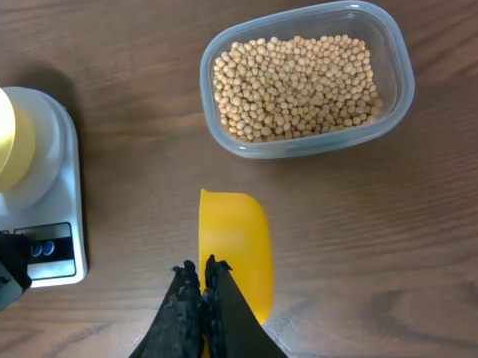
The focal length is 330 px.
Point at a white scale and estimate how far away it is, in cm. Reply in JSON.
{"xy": [37, 209], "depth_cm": 33.9}
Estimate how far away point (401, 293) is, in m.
0.280
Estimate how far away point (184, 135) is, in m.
0.345
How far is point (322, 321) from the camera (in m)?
0.288
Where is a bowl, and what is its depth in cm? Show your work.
Location: (354, 18)
Opposite edges: (203, 101), (409, 60)
Span in the image = √((409 - 203)² + (101 - 60)²) = 210 px
Actual span ≈ 16.0 cm
Depth = focal length · actual span / span in the image = 330 · 16.0 / 210 = 25.1 cm
